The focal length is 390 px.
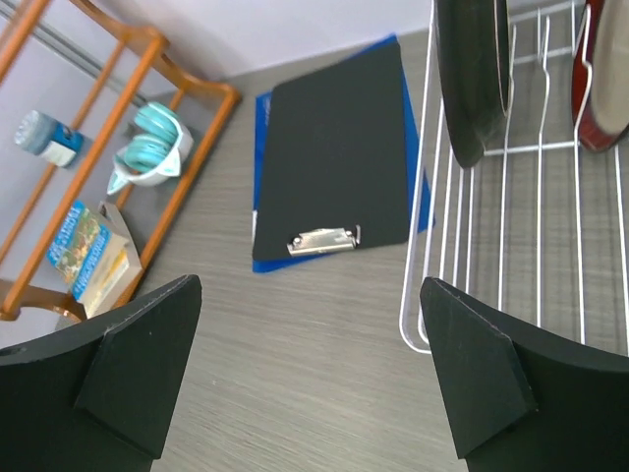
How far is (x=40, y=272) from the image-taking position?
0.751 metres

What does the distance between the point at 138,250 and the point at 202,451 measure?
1.202 feet

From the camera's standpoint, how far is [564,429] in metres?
0.064

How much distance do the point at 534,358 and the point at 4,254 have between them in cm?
79.3

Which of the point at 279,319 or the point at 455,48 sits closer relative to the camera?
the point at 455,48

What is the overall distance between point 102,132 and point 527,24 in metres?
0.598

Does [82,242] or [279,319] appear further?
[82,242]

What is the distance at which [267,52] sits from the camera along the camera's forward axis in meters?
0.653

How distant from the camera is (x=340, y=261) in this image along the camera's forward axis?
472 mm

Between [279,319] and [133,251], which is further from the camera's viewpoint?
[133,251]

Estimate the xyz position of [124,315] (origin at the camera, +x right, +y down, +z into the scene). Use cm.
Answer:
(-4.9, 2.0, 9.7)

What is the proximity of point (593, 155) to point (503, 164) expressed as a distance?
0.078m

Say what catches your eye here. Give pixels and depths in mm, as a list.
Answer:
- rack (511,217): 384 mm
- brown plate (472,80): 266 mm
- red plate (600,88): 339 mm

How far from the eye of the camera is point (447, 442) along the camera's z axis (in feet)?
1.145

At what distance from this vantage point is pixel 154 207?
0.715 m

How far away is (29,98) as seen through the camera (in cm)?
72.7

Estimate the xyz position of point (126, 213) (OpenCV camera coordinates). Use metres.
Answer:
(-0.375, -0.043, 0.757)

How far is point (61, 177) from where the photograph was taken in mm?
650
